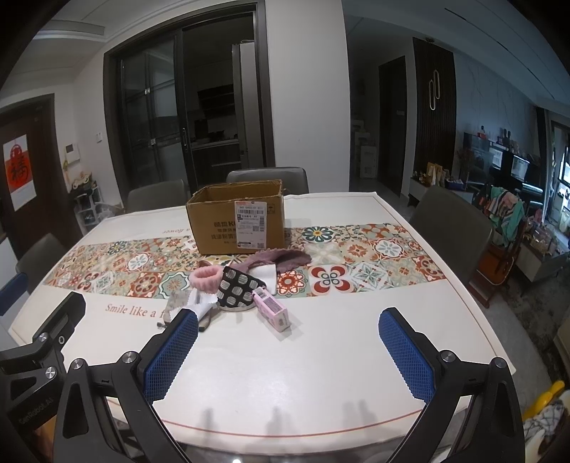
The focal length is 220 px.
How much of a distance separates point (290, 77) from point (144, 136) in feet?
4.461

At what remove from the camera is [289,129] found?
1.462 meters

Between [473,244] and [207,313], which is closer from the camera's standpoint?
[207,313]

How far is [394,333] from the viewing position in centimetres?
8.7

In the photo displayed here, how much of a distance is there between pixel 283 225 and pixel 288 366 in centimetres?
31.4

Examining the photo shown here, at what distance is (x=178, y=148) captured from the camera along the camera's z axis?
5.257ft

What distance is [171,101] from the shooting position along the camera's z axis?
4.462 feet

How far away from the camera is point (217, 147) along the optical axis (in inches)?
127.20

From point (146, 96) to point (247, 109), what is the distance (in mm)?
954

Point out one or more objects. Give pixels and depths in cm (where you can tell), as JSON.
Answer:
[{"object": "white cloth", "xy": [200, 305], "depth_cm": 36.6}, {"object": "pink pack", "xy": [270, 310], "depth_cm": 33.3}, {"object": "open cardboard box", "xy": [237, 221], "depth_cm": 50.0}, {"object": "pink fluffy band", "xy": [208, 275]}, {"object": "black-and-white patterned pouch", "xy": [237, 287], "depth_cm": 38.0}]

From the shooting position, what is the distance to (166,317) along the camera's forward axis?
36.8 cm

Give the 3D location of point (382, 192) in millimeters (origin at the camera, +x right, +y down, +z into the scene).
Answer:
(1405, -780, 2988)

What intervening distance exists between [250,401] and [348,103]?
1750 mm

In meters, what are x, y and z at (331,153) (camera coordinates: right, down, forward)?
(0.333, -0.704, 1.563)

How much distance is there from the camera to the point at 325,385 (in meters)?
0.265

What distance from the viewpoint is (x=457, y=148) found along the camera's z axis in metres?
2.061

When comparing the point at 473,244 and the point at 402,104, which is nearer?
the point at 473,244

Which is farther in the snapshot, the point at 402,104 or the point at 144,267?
the point at 402,104
